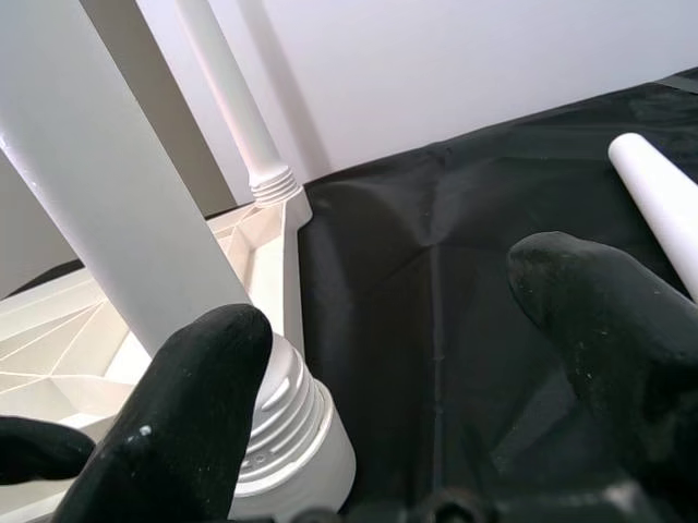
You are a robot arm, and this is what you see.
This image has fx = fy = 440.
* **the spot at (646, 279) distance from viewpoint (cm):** 7.2
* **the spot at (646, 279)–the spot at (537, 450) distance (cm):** 14.7
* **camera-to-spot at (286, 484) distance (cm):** 15.8
